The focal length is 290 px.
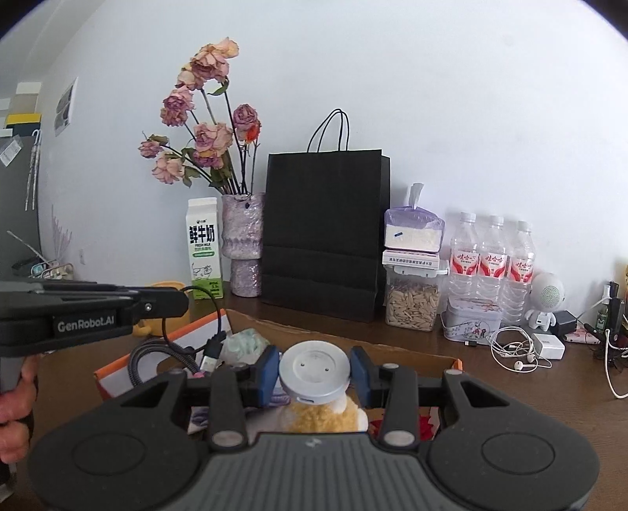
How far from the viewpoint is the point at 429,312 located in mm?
508

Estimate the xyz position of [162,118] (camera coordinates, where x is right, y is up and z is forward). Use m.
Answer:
(-0.364, 0.394, 0.545)

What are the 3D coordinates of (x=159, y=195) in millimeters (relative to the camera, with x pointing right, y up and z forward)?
(-537, 306, 872)

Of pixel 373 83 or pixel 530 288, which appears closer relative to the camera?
pixel 530 288

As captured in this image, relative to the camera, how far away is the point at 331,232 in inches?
21.81

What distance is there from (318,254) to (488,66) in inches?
22.83

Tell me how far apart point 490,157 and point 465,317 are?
0.334 meters

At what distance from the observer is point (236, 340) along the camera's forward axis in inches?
14.43

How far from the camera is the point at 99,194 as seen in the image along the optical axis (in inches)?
41.61

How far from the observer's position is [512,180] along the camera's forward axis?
0.475 m

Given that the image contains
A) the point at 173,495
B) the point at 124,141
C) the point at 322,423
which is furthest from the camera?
the point at 124,141

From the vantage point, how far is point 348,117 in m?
0.579

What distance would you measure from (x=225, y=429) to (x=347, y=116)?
0.668 metres

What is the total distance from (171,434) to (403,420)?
5.4 cm

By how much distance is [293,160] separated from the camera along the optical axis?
1.839 ft

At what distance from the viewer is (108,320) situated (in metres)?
0.104

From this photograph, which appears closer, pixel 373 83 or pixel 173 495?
pixel 173 495

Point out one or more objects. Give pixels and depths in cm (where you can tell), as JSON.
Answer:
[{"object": "open cardboard box", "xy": [415, 356], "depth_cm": 31.2}, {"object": "yellow plush toy", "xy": [324, 417], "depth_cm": 18.2}, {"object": "black cable", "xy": [165, 354]}]
